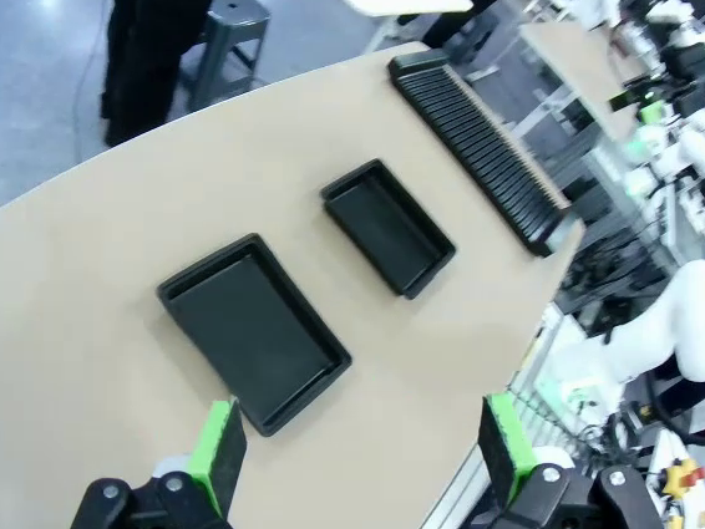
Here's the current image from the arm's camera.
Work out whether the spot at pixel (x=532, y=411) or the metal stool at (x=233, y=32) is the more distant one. The metal stool at (x=233, y=32)
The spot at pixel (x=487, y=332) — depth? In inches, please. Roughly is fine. About 26 in
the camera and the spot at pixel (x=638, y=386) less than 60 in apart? No
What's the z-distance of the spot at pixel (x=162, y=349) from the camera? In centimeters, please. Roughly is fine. About 43 cm
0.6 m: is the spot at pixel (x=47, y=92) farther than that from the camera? Yes
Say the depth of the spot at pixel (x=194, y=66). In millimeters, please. About 1670 mm
